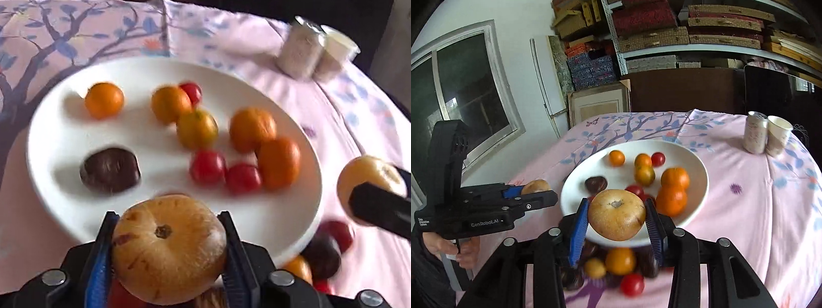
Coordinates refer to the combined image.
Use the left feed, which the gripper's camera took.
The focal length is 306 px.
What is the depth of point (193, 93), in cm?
30.9
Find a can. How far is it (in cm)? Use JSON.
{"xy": [302, 48], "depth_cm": 42.4}
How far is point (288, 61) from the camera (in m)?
0.451
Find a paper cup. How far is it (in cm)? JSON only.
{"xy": [337, 50], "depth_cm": 42.7}
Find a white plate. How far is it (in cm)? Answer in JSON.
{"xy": [52, 137], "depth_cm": 23.9}
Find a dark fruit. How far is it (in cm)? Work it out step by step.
Location: (110, 169)
Edge pixels: (81, 181), (137, 162)
Apparent size = sqrt((137 - 81)**2 + (181 - 162)**2) = 59 px
Real size ~ 4.4 cm
Depth = focal length * real size / apparent size = 306 * 4.4 / 59 = 22.8 cm
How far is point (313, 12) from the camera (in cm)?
112.4
